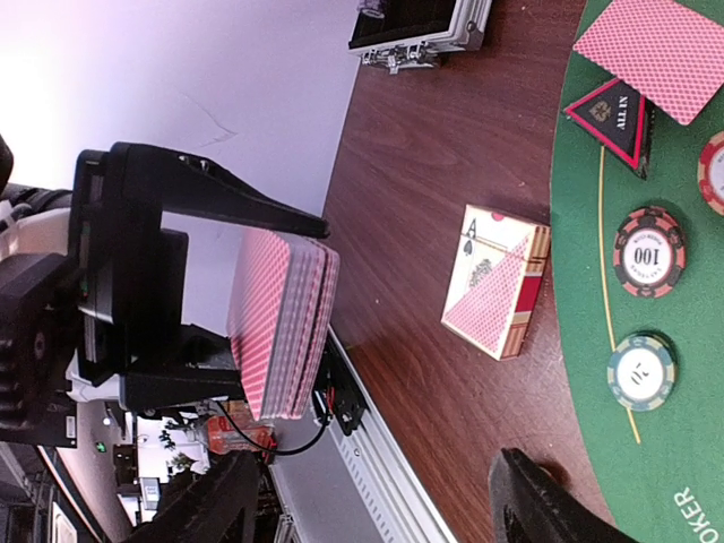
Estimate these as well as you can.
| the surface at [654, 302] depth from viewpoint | 6.2in |
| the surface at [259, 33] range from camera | 17.4in |
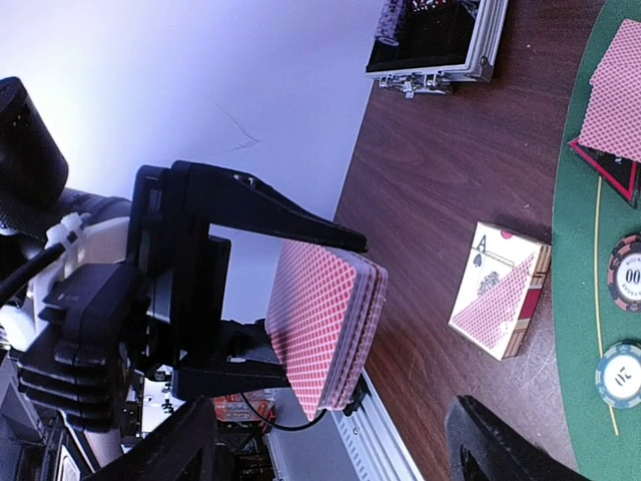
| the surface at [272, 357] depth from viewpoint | 6.9in |
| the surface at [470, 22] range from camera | 10.6in |
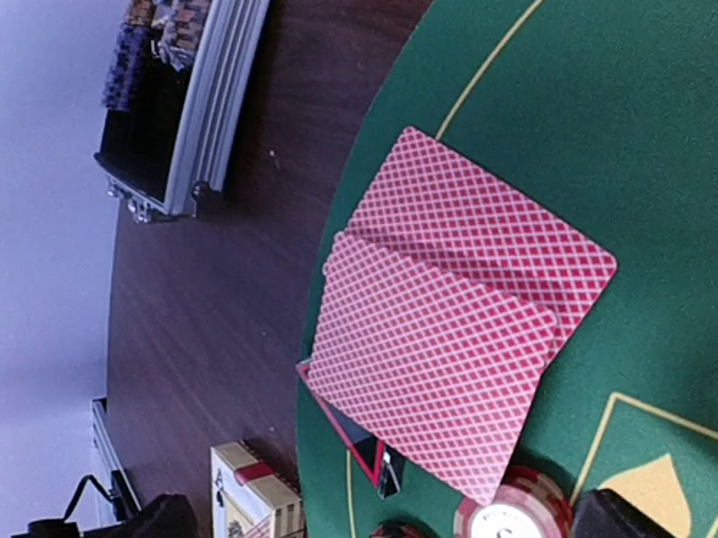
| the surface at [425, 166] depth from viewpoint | 6.3in |
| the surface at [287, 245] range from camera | 9.0in |
